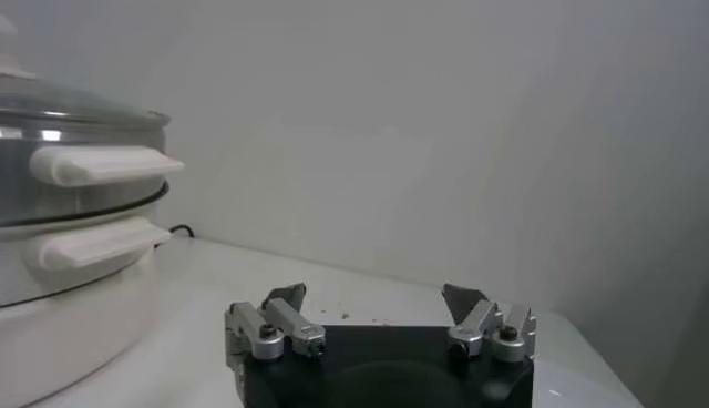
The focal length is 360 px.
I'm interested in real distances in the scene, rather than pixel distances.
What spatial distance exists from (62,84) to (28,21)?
11.5 cm

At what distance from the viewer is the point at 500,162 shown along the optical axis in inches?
21.15

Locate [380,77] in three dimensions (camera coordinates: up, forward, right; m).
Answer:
(0.190, 0.538, 0.033)

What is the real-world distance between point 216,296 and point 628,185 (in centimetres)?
59.5

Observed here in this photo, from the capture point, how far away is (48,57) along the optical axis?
0.633 metres

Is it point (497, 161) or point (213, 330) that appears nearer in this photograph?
point (213, 330)

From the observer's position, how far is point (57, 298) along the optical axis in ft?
0.851

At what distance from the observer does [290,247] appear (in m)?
0.623

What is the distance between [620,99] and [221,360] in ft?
1.957

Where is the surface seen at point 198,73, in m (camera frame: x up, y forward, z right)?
(0.217, 0.594, -0.263)

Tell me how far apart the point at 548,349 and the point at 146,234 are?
0.488 m

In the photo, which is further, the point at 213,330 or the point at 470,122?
the point at 470,122

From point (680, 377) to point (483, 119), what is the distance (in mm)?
518

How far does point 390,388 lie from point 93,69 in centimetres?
74.8

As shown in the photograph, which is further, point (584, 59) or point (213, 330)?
point (584, 59)

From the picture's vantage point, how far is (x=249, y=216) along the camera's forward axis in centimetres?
62.2

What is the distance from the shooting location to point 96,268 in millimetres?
284

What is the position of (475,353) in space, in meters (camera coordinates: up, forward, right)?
(-0.061, 0.150, 0.049)

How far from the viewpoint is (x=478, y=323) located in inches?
6.41

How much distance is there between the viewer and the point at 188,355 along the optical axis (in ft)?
1.173

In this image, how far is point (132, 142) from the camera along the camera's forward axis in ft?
0.966

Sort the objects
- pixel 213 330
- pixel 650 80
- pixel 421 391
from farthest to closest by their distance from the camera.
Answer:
pixel 650 80 > pixel 213 330 > pixel 421 391

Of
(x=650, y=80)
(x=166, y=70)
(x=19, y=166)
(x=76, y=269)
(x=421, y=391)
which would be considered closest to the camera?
(x=421, y=391)
